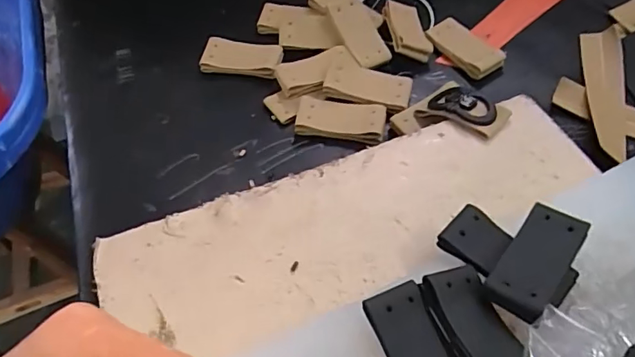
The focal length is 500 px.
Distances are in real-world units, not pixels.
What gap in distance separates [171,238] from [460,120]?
7.81 inches

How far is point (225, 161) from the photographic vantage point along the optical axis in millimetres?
352

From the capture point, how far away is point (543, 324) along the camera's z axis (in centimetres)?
20.5

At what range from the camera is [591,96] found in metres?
0.364

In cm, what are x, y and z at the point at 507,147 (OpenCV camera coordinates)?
(12.1, -1.9, 31.7)

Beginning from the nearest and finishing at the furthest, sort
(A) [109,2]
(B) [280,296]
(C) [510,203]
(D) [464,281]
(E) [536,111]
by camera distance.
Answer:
(D) [464,281], (B) [280,296], (C) [510,203], (E) [536,111], (A) [109,2]

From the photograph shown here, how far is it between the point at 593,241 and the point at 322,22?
265 millimetres

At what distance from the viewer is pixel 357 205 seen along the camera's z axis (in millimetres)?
297

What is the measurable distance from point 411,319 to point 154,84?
0.291 m

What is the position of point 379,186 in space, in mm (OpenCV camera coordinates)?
(38, 5, 304)

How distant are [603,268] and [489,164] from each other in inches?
3.61

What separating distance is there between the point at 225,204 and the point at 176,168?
0.072 m

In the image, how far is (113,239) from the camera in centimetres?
29.0

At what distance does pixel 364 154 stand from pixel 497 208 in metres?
0.087

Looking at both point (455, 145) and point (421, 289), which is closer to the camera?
point (421, 289)

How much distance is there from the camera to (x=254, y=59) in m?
0.401

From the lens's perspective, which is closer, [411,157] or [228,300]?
[228,300]

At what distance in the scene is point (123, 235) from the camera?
0.292 m

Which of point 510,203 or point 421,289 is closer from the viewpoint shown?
point 421,289

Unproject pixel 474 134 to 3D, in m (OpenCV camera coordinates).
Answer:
(0.103, -0.029, 0.324)

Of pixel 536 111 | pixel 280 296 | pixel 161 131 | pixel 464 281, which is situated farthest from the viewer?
pixel 161 131

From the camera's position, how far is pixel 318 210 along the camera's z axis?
298 millimetres

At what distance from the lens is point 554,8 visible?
441 millimetres
